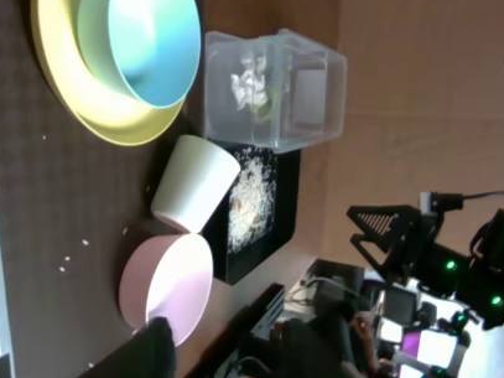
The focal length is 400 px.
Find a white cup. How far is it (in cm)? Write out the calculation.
Location: (203, 167)
Endpoints: (173, 225), (214, 145)
Size in pixels = sqrt((214 - 173)^2 + (225 - 145)^2) = 90 px
Actual size: about 9.3 cm
Distance = focal length * actual size / size in pixels = 400 * 9.3 / 90 = 41.3 cm
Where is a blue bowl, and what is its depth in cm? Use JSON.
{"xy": [138, 19], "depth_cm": 34.4}
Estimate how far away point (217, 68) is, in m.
0.46
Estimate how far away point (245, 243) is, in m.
0.66
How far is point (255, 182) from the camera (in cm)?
66.2
